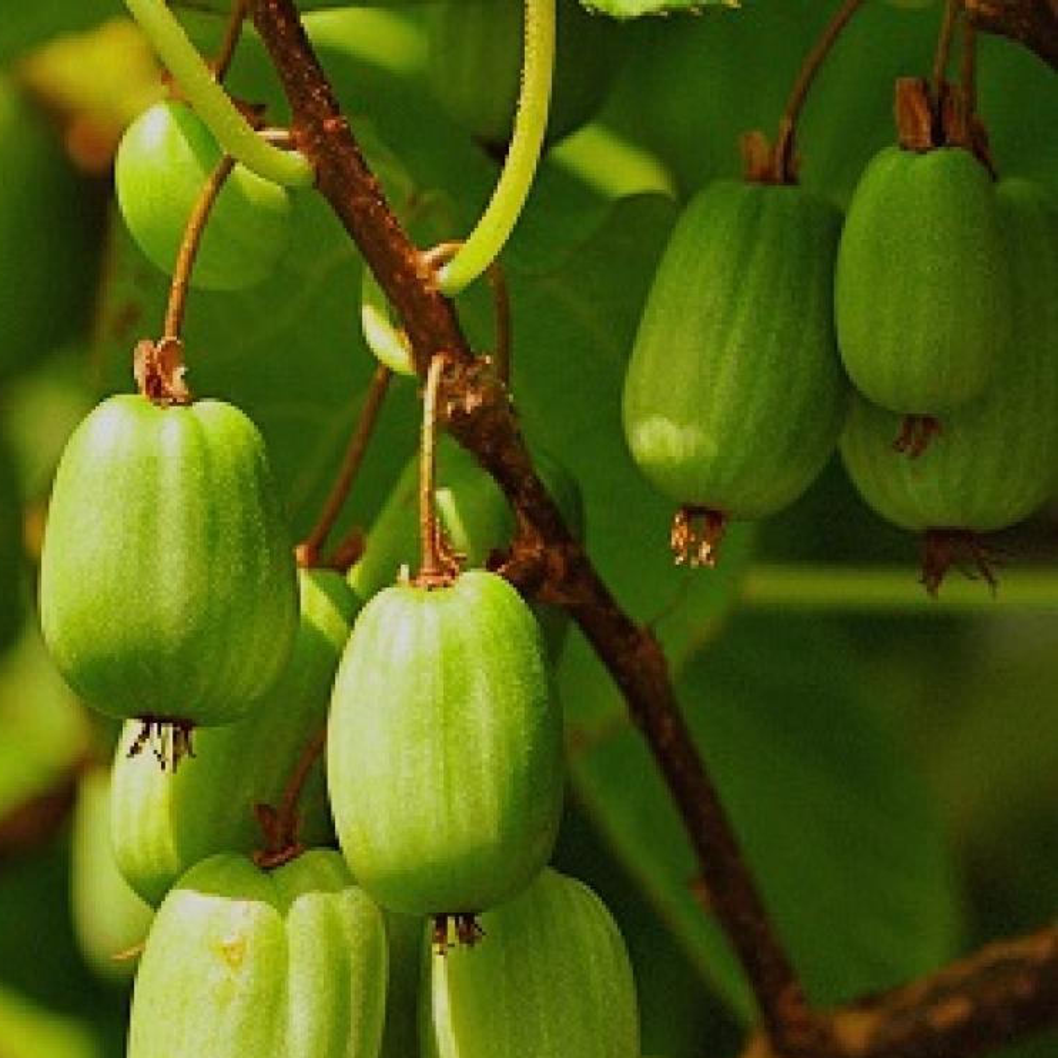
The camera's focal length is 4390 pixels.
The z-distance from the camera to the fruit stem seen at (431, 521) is 0.333m.
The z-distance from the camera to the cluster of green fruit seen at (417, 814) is 0.324m.
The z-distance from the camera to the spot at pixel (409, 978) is 0.352m.
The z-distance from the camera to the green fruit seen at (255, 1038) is 0.332m.
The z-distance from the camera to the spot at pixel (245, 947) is 0.333m.
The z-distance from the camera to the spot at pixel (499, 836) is 0.325m.
